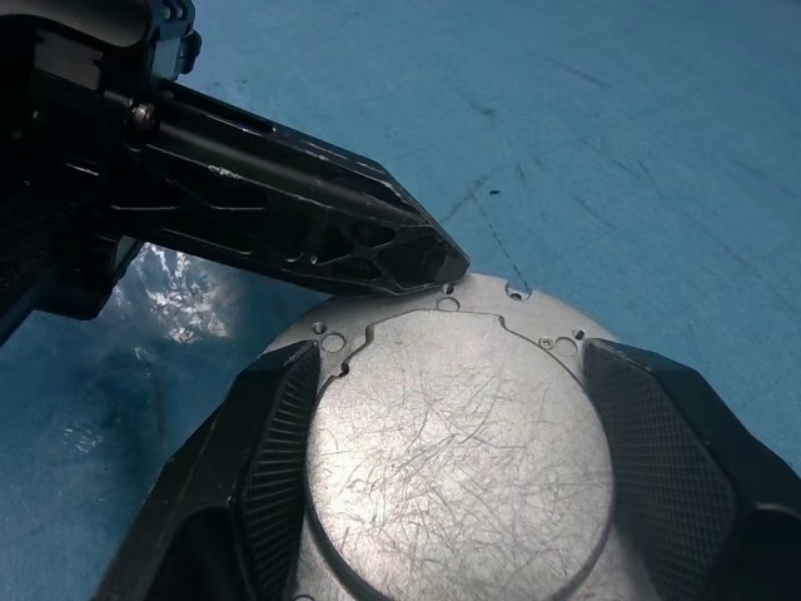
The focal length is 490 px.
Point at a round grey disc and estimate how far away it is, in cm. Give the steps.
Location: (459, 466)
Endpoints: (309, 448), (607, 448)
Size in pixels = 607 − 309 = 298 px
Real size ≈ 5.3 cm
Distance = focal length × real size / size in pixels = 490 × 5.3 / 298 = 8.7 cm
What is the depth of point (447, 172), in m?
0.19
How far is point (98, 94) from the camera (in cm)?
7.6
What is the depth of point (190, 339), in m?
0.14
